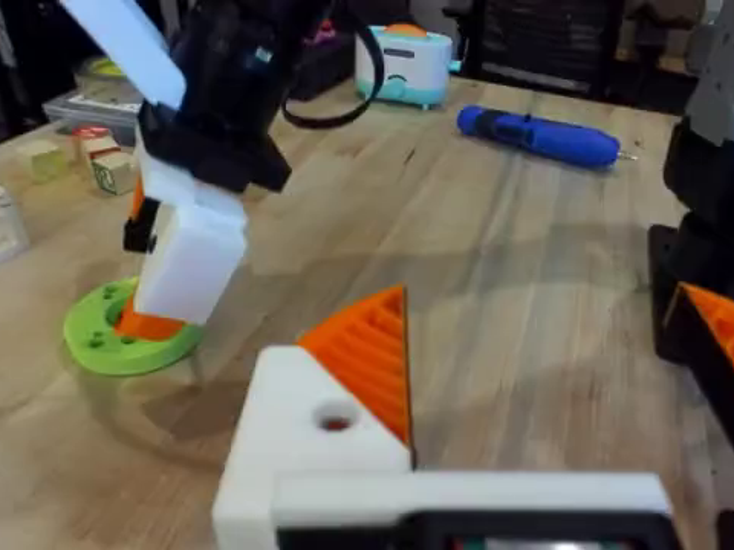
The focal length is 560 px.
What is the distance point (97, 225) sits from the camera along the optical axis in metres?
0.524

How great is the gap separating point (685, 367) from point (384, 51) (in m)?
0.566

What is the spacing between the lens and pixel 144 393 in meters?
0.366

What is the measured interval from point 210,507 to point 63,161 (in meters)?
0.433

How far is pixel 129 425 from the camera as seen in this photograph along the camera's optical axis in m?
0.346

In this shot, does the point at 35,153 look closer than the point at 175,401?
No

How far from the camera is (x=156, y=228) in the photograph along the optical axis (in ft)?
0.944

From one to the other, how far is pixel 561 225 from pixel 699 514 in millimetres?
315

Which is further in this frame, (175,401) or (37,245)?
(37,245)

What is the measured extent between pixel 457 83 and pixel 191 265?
73.8cm

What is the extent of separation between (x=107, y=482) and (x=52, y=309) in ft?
0.555

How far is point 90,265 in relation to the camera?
47.4 cm

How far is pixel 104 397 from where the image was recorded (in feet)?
1.192

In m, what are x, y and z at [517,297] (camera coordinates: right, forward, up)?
(0.127, 0.459, -0.019)

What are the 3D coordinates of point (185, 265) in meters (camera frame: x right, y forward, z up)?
(-0.088, 0.281, 0.005)

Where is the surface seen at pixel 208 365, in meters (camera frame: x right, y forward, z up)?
(-0.106, 0.387, -0.062)

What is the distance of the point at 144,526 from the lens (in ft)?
0.969

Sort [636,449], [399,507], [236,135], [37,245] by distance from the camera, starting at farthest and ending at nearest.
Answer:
[37,245] > [636,449] > [236,135] > [399,507]

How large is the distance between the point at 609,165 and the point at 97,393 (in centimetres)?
60.5

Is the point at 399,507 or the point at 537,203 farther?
the point at 537,203

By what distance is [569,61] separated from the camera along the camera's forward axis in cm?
157.2

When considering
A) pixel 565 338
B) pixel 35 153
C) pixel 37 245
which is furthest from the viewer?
pixel 35 153

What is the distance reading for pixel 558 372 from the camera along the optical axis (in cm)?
39.1
